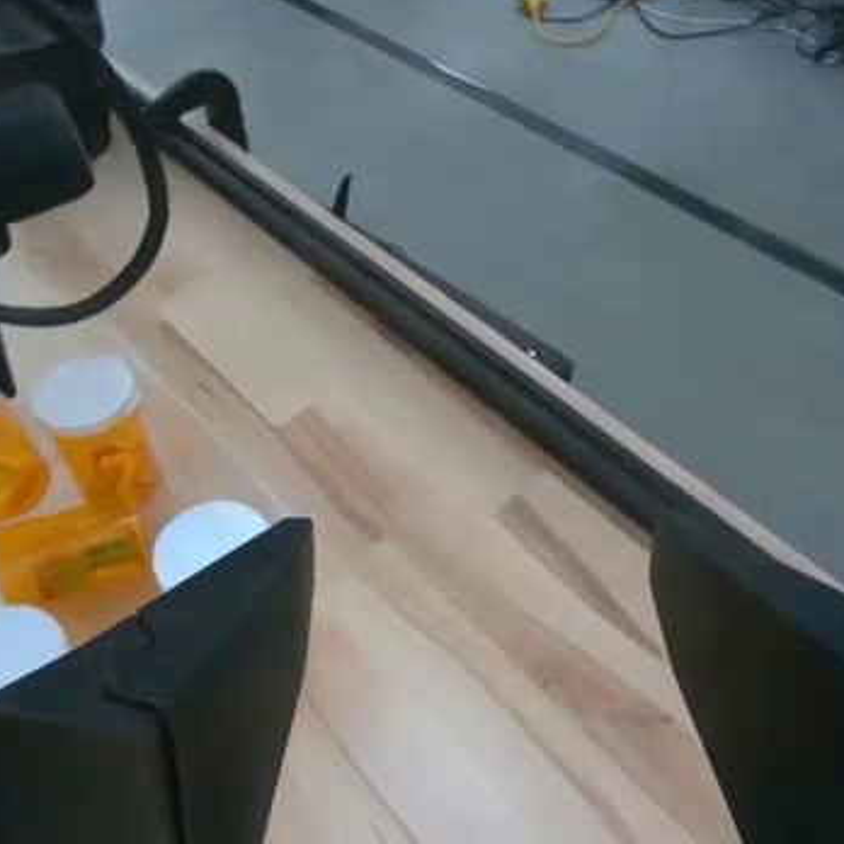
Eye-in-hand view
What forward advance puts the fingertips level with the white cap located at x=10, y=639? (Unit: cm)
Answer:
About 13 cm
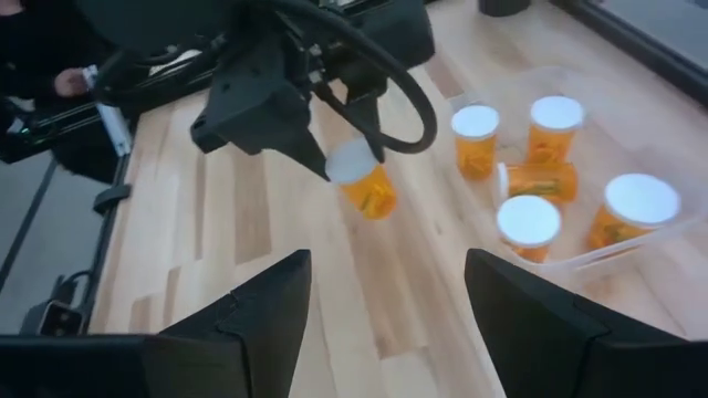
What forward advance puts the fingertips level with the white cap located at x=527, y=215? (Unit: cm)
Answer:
About 16 cm
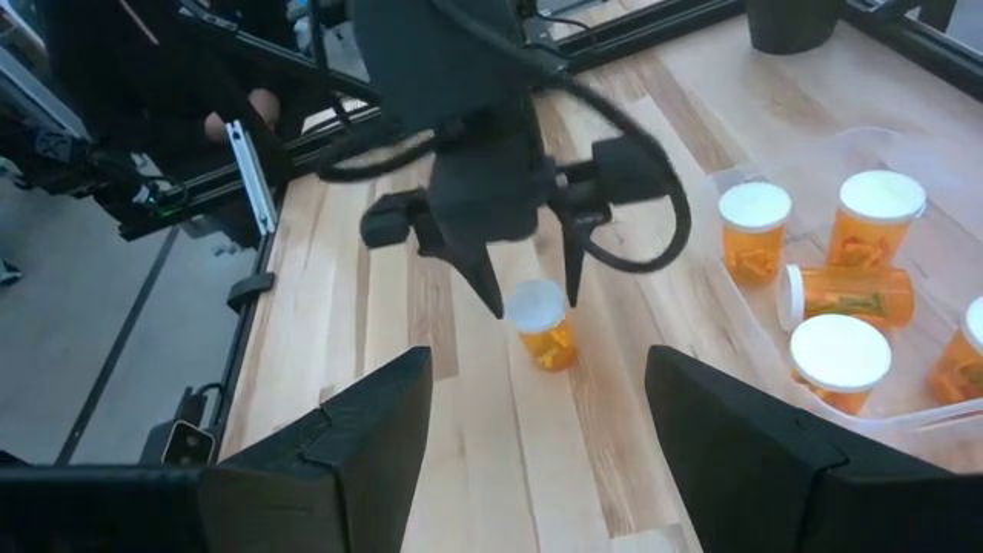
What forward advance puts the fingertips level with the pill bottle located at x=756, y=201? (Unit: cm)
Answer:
About 24 cm
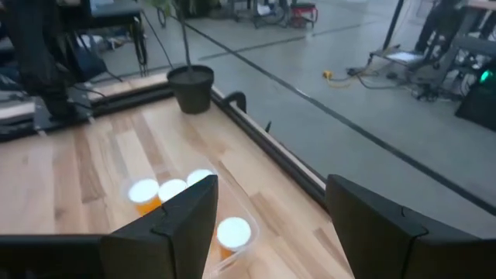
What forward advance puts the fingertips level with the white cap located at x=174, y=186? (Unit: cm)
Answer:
About 24 cm
